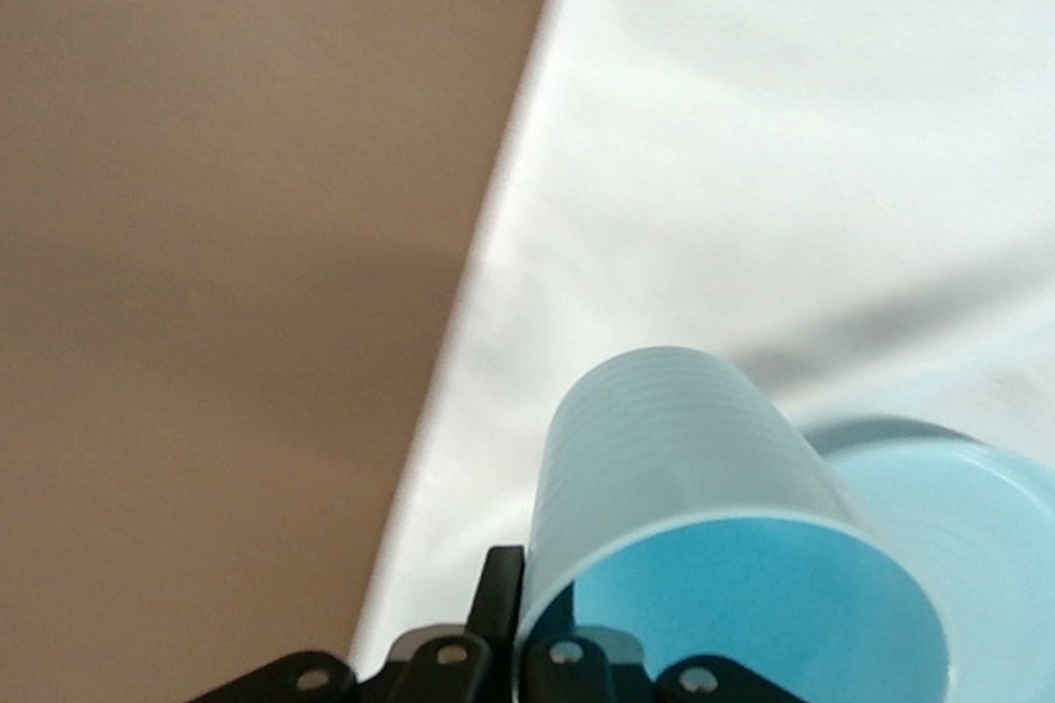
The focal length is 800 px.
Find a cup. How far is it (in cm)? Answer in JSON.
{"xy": [774, 572], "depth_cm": 18.1}
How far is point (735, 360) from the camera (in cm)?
29.9
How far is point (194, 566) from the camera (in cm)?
31.1
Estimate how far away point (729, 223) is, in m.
0.288
